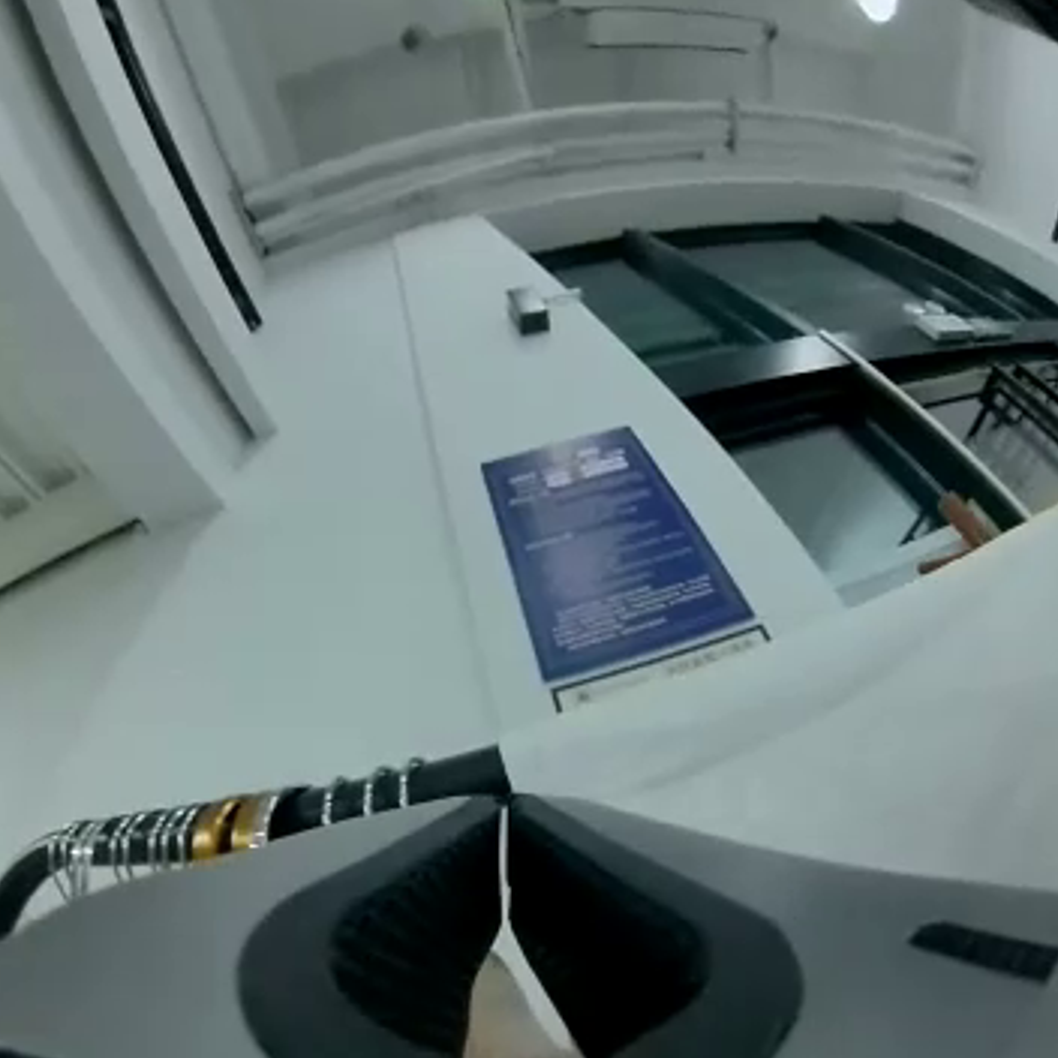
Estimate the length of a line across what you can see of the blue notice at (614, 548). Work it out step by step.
Physical span ~ 29.7 cm
Edges: (516, 581), (695, 522)
Apparent span = sqrt((695 - 516)**2 + (581 - 522)**2) = 188 px
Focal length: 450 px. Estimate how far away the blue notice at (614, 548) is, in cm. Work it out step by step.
Distance = focal length * physical span / apparent span = 450 * 29.7 / 188 = 71.1 cm
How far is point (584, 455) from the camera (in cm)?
80.8
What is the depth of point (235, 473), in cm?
103.8
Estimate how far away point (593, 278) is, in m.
2.588
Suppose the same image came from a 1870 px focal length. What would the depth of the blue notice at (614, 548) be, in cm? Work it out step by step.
Distance = focal length * physical span / apparent span = 1870 * 29.7 / 188 = 295.4 cm
